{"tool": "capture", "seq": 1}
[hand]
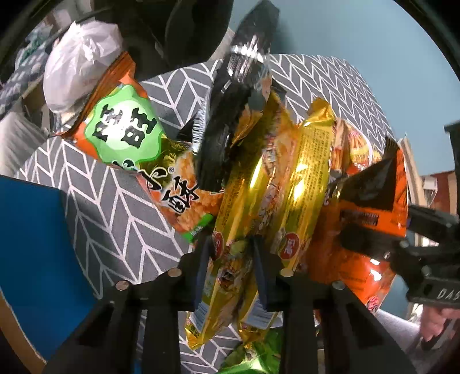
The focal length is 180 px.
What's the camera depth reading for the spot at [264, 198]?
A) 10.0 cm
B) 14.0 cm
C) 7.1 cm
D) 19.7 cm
A)

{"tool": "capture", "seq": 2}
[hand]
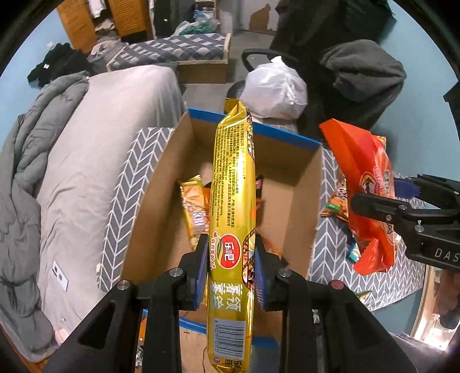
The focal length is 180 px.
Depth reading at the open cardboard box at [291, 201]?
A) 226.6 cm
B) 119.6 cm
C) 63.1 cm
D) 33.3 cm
D)

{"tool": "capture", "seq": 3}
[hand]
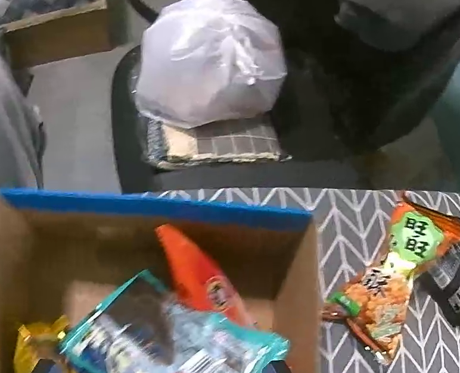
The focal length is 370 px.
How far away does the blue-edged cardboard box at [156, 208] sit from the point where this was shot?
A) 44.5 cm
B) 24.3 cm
B)

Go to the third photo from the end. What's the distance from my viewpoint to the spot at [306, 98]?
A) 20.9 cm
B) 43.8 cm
A)

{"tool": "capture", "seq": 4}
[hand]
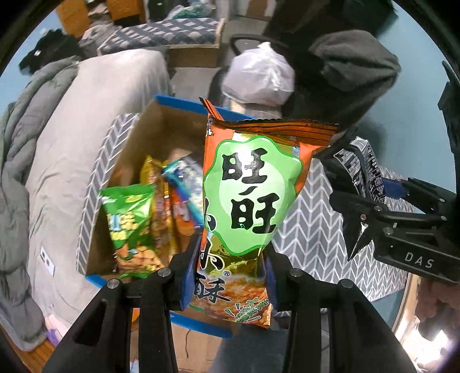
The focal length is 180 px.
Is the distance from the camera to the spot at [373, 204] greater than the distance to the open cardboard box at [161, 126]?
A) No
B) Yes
A)

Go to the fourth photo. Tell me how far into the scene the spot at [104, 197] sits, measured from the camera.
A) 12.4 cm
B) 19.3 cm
B)

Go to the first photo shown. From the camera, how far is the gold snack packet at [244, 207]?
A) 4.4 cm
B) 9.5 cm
B)

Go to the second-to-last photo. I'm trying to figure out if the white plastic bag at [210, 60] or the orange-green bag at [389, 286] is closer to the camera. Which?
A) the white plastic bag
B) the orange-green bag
B)

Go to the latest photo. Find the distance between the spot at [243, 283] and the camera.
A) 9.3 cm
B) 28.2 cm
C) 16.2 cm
A)

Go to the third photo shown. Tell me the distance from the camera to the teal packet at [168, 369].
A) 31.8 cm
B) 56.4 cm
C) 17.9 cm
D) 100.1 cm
C)

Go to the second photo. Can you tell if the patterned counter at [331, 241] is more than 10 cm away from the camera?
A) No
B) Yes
B)

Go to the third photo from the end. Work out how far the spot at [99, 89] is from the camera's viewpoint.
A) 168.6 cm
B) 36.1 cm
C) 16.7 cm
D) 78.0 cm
D)

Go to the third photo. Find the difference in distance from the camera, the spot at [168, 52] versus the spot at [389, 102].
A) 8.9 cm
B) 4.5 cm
A)

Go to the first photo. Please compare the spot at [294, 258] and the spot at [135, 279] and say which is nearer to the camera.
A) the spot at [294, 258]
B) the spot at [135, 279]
A)

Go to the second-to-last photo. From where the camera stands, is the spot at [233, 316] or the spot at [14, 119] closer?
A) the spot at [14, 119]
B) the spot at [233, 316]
B)

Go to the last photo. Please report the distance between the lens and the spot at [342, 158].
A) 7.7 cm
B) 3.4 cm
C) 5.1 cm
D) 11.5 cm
D)

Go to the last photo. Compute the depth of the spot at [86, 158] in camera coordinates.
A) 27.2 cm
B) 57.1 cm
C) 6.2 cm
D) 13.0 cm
B)

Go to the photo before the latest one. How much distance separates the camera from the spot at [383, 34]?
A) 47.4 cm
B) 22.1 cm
A)

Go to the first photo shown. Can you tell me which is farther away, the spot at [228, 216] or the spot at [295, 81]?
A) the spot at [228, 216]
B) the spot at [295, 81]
B)

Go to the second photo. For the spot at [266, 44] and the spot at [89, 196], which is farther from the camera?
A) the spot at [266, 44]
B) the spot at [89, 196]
A)

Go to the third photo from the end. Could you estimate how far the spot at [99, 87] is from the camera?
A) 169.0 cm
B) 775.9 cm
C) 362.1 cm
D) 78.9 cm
D)

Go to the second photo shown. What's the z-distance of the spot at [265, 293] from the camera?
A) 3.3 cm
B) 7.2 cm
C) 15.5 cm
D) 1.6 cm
B)

